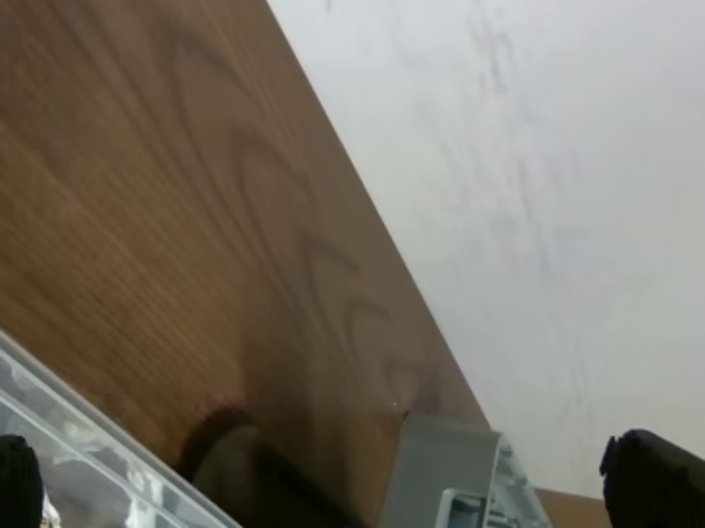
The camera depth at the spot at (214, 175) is 383 mm.
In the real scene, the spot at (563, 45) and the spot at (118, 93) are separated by 275 mm, point to point.
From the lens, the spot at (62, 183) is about 287 mm away.
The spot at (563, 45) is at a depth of 400 mm.
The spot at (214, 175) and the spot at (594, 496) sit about 1016 mm from each other.
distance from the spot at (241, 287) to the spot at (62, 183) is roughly 151 mm
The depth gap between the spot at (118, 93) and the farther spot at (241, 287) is 99 mm.
